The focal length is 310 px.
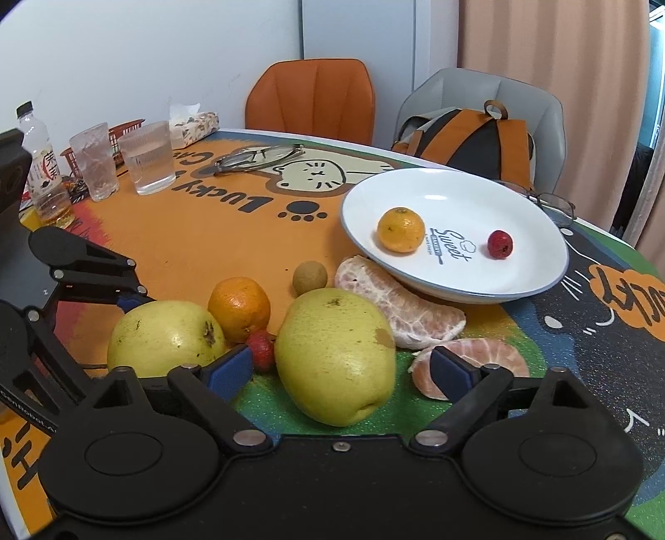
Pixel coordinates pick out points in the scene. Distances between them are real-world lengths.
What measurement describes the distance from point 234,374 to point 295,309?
0.050 metres

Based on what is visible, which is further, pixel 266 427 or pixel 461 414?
pixel 266 427

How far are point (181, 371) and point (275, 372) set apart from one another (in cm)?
10.3

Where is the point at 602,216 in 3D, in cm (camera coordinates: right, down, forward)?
(123.3, -27.3, 104.8)

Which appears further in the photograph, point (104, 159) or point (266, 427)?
point (104, 159)

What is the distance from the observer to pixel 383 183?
30.9cm

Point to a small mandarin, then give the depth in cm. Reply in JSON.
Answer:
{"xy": [401, 229], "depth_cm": 24.4}

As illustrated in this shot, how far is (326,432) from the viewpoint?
0.505 feet

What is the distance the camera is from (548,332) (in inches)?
7.85

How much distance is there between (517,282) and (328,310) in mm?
172

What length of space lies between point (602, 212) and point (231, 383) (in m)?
1.608

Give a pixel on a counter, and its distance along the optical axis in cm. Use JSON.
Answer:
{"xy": [179, 249], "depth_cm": 28.6}

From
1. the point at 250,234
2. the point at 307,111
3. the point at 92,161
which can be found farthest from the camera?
the point at 307,111

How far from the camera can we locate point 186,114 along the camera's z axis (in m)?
0.602

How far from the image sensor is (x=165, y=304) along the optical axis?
0.150 m

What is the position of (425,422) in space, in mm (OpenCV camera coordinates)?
(48, 84, 157)

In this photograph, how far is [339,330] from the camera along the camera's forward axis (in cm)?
13.8

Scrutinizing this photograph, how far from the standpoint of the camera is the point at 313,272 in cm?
22.3

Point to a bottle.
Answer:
(42,166)

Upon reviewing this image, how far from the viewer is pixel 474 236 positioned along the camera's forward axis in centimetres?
28.3

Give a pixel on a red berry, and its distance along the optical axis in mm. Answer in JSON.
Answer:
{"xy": [500, 244], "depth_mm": 247}
